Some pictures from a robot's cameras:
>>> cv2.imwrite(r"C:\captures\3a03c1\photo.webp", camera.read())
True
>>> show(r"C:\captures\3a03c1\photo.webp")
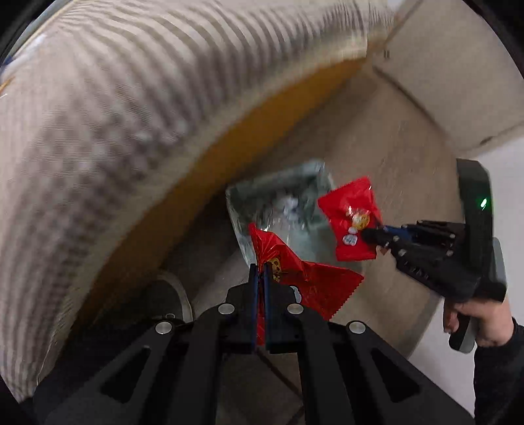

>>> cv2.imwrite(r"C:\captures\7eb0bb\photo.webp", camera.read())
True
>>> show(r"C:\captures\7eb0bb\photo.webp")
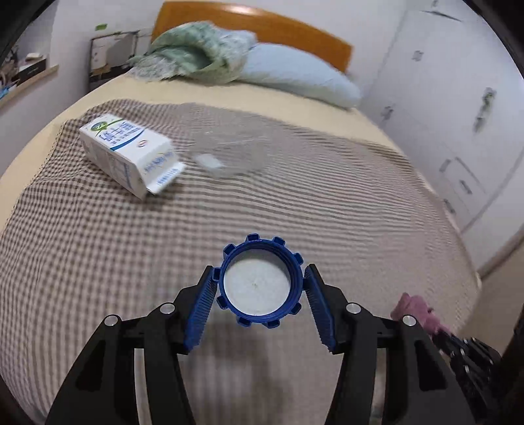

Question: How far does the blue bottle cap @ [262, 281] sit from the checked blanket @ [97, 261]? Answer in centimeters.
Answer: 21.5 centimeters

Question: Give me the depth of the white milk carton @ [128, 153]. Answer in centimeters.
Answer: 21.8 centimeters

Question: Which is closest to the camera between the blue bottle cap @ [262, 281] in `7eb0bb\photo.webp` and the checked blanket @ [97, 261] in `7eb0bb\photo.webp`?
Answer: the blue bottle cap

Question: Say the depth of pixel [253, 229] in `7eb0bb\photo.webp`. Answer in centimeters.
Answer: 29.0 centimeters

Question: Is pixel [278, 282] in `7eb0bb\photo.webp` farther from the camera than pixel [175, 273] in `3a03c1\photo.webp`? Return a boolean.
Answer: false

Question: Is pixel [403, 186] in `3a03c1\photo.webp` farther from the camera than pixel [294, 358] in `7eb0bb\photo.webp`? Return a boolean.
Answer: true

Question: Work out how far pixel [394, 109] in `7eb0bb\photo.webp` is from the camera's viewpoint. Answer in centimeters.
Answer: 139.2 centimeters

